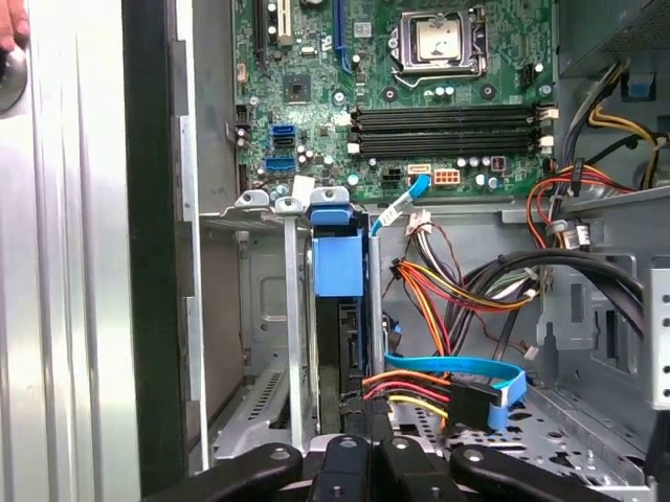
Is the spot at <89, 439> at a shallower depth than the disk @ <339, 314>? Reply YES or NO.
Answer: NO
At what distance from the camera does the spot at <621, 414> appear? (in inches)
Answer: 10 in or so.
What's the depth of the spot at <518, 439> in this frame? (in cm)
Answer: I'd estimate 24 cm.
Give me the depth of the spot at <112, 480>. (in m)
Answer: It's about 0.36 m away.
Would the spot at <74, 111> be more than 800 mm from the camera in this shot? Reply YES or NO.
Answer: NO
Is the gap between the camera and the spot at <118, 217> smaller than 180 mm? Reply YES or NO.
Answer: NO
